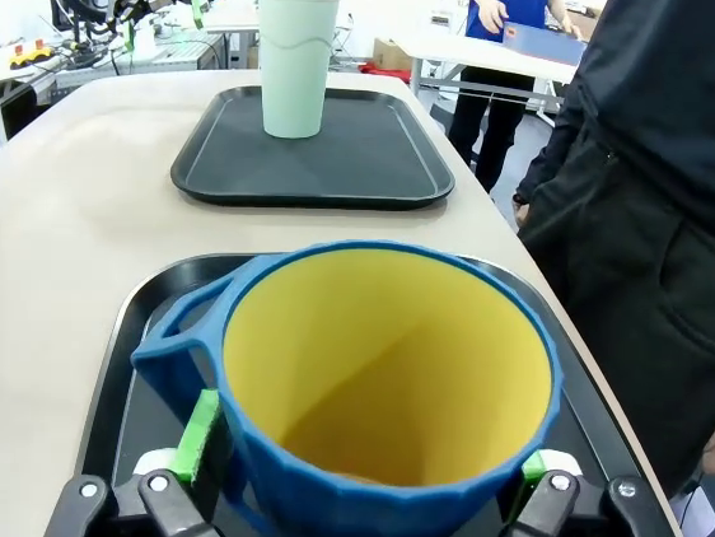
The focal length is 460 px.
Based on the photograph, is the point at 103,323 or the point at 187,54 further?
the point at 187,54

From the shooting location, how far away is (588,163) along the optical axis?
40.4 cm

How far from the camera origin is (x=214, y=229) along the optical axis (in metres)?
0.348

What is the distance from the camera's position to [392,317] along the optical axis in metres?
0.132

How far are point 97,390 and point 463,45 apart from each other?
1471mm

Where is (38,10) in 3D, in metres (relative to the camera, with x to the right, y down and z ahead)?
(-2.534, -2.049, 2.580)

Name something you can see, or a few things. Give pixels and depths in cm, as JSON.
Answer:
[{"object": "mug", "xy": [382, 376], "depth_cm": 14.3}]

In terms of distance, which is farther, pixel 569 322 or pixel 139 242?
pixel 139 242

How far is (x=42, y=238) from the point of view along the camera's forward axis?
320mm

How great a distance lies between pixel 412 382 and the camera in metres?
0.139

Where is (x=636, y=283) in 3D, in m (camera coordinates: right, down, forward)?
(0.229, 0.012, 0.328)

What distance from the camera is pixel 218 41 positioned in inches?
71.53

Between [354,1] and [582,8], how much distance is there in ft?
6.956

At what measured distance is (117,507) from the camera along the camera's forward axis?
80mm

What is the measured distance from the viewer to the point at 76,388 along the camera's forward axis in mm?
213

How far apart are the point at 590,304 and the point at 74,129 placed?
2.127 ft

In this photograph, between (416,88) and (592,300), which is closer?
(592,300)

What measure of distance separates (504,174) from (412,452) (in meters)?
2.664
